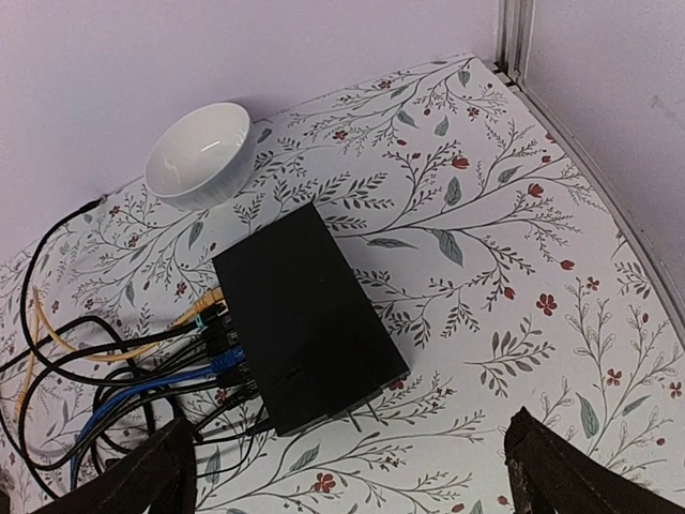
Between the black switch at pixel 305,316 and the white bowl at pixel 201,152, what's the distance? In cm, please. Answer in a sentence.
A straight line from the black switch at pixel 305,316 to the white bowl at pixel 201,152 would be 22.1 centimeters long.
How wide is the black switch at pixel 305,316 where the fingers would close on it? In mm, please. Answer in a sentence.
A grasp on the black switch at pixel 305,316 requires a jaw opening of about 97 millimeters.
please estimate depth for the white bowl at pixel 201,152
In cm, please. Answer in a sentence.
The depth of the white bowl at pixel 201,152 is 35.8 centimeters.
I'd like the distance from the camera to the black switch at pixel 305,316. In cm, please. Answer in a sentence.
The distance between the lens and the black switch at pixel 305,316 is 25.6 centimeters.
